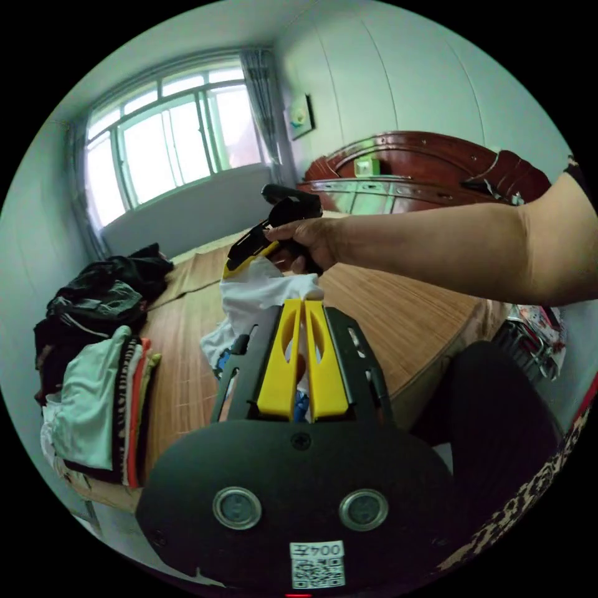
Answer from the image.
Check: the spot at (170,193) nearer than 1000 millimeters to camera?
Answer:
no
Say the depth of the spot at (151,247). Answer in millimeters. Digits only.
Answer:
1002
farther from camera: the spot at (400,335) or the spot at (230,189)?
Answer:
spot at (230,189)
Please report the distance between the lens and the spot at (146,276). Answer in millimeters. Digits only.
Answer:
862
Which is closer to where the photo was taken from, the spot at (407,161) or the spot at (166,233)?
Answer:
spot at (407,161)
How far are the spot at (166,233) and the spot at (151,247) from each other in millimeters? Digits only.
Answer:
1211
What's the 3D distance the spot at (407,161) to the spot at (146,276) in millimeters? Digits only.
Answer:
1895
